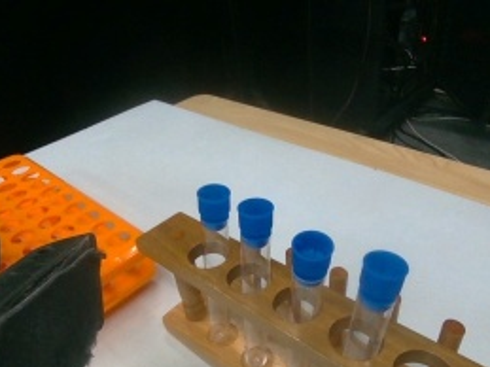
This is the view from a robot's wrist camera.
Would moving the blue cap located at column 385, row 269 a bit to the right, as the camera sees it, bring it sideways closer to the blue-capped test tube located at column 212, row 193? no
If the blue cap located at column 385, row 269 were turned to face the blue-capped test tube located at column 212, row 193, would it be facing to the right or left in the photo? left
